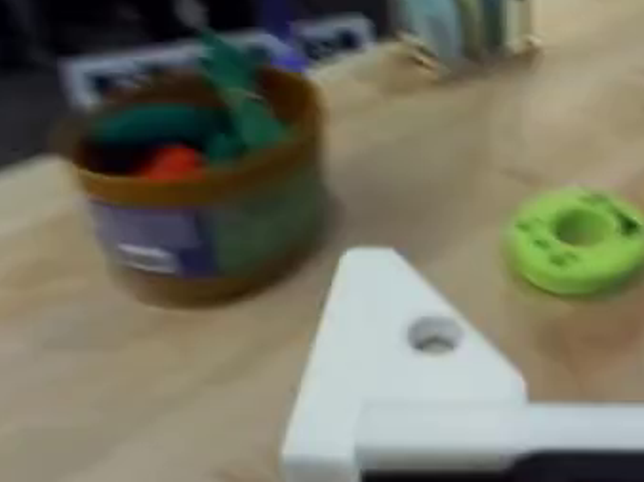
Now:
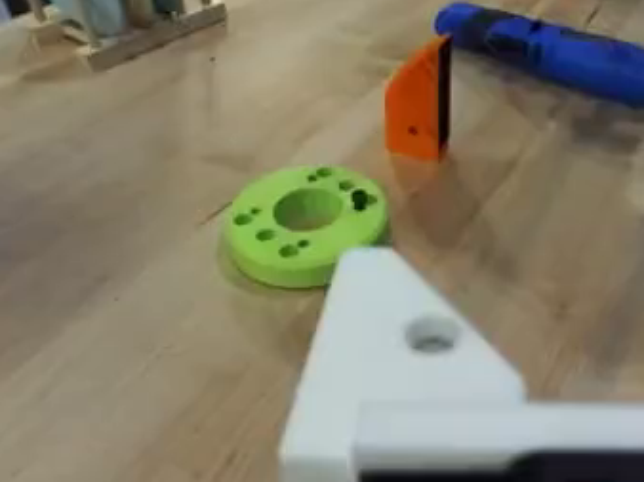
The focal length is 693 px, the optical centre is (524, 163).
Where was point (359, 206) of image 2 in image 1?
[626, 232]
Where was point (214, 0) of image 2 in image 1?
[533, 40]
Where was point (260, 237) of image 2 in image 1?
[535, 244]
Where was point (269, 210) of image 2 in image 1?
[546, 222]
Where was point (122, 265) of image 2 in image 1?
[431, 247]
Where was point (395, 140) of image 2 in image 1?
out of view
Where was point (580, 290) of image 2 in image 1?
out of view
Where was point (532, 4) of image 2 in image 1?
out of view
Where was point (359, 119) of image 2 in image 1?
[637, 155]
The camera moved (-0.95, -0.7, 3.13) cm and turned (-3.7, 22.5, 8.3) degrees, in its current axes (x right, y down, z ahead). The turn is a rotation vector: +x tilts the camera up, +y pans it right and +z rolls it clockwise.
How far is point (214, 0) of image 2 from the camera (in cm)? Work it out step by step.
Match in image 1: (533, 40)
Lens distortion: small
With the camera's turn undone = (533, 40) rotated by (3.7, -22.5, -8.3) degrees = (222, 2)
Parallax in x = 222 − 214 = 8 px, too small to triangulate
Estimated depth ≈ 60.1 cm
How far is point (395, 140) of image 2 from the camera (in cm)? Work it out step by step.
Match in image 1: out of view, so can't triangulate
Estimated depth ≈ 46.9 cm
